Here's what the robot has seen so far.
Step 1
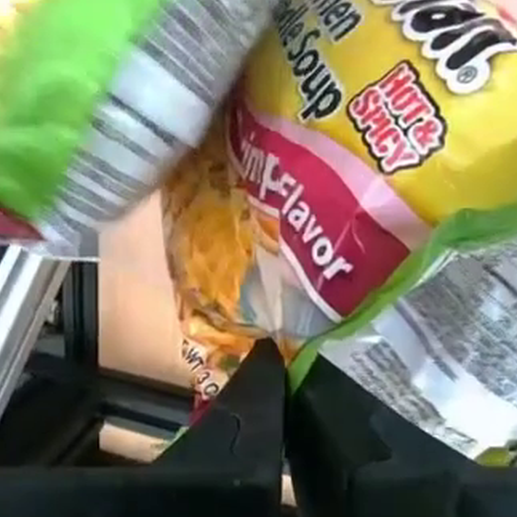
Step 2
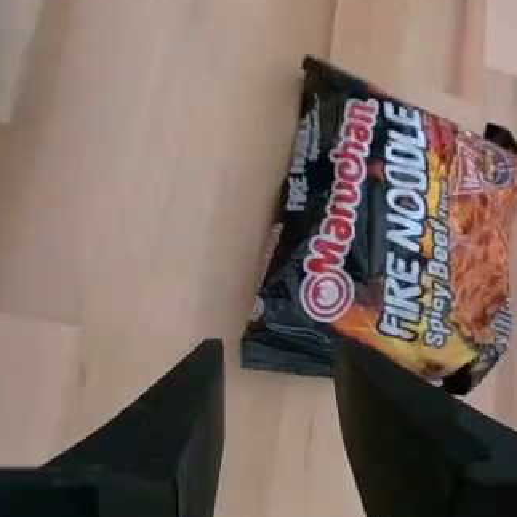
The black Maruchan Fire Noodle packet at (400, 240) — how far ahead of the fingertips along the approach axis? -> 11.6 centimetres
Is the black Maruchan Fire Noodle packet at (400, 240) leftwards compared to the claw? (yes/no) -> no
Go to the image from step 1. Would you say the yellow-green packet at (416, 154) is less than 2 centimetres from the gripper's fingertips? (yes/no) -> no
